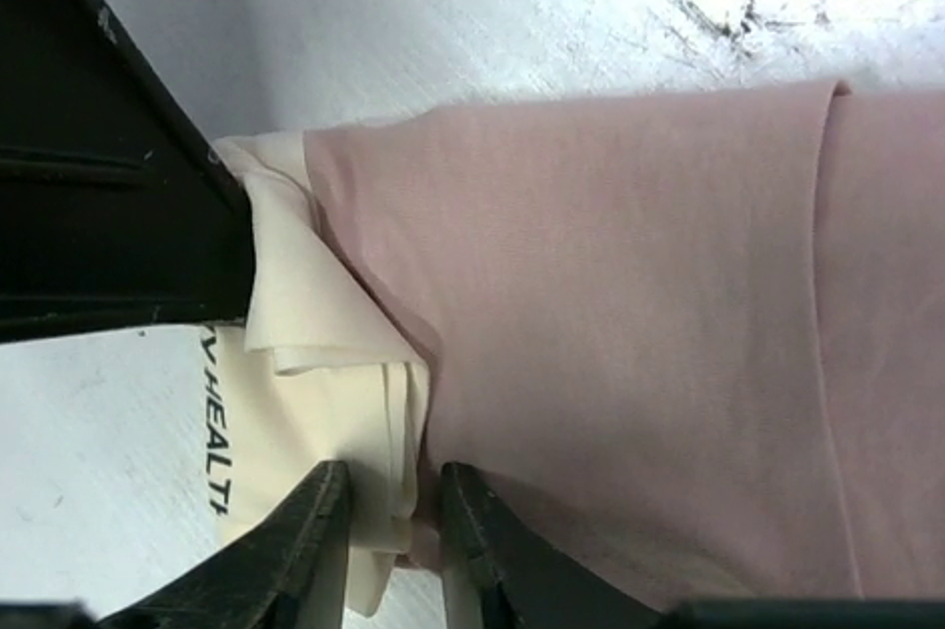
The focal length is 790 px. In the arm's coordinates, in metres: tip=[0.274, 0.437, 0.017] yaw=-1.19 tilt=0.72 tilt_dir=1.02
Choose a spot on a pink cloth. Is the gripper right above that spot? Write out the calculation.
Pink cloth: pixel (727, 329)
Going straight down, the gripper lands at: (380, 467)
Error right in the picture ≈ 0.057 m
Error up in the picture ≈ 0.033 m
Picture right, in the arm's axes = (cos(yaw), sin(yaw)) = (cos(-1.19), sin(-1.19)) = (0.372, -0.928)
Picture up, in the arm's axes = (-sin(yaw), cos(yaw)) = (0.928, 0.372)
Move = error right × picture right + error up × picture up = 0.057 × (0.372, -0.928) + 0.033 × (0.928, 0.372) = (0.052, -0.041) m
New position = tip + move = (0.274, 0.437) + (0.052, -0.041) = (0.326, 0.396) m
Distance to move = √(0.052² + (-0.041)²) = 0.066 m
Lined up (within 0.02 m)? 0.066 ≥ 0.02, so no
